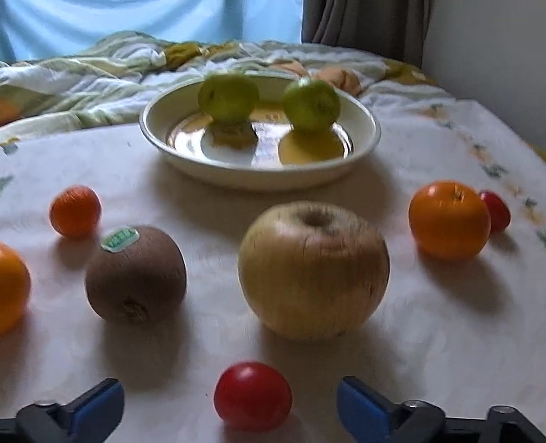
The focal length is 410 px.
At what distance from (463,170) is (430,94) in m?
0.735

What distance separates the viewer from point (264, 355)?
0.190m

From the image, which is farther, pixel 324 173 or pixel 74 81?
pixel 74 81

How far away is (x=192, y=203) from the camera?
0.281 meters

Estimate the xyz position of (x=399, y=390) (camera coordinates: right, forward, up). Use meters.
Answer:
(0.064, 0.180, -0.080)

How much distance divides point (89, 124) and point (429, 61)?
1.176 meters

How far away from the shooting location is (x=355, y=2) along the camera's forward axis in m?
1.301

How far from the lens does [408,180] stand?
329mm

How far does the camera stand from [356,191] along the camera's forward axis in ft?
1.007

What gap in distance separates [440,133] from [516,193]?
112 mm

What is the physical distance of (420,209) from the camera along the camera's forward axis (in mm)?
246

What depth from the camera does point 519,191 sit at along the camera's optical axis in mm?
344

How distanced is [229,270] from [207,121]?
18.8cm

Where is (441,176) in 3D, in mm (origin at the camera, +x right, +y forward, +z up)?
(151, 342, 45)

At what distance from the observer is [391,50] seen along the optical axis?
1434mm

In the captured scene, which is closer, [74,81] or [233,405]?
[233,405]

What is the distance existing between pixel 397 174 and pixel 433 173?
0.128 ft

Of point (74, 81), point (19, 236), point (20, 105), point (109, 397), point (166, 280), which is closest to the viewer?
point (109, 397)

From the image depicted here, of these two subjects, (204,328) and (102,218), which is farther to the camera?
(102,218)

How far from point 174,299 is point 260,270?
0.156 ft

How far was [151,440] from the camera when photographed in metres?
0.150

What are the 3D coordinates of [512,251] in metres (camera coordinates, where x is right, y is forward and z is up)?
(0.184, 0.272, -0.015)

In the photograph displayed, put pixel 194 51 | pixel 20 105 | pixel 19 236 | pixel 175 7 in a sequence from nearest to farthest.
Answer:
pixel 19 236 → pixel 20 105 → pixel 194 51 → pixel 175 7
